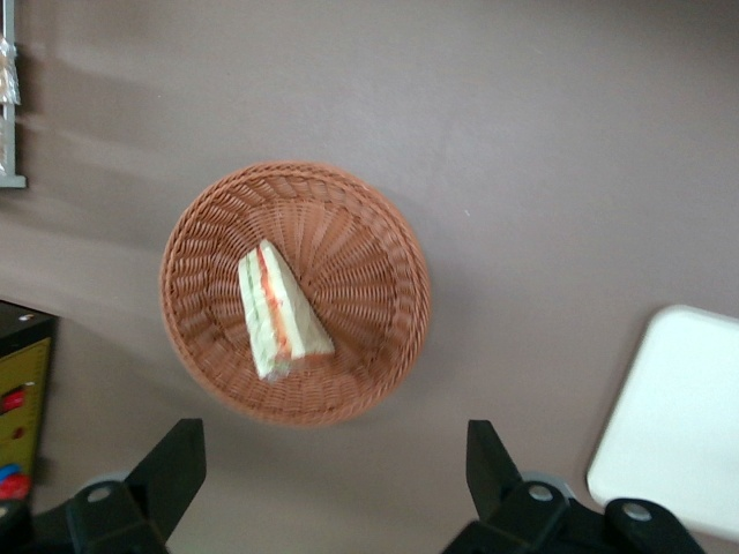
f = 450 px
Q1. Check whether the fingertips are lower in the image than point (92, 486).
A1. no

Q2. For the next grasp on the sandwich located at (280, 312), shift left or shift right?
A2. left

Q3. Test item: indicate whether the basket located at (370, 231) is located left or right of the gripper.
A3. right

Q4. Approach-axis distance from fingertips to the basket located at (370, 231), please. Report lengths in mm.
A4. 351 mm

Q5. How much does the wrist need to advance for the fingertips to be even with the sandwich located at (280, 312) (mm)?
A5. 275 mm

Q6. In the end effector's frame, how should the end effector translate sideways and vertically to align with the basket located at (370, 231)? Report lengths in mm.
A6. right by 11 mm; up by 53 mm

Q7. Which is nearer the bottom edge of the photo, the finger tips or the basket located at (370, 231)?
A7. the finger tips

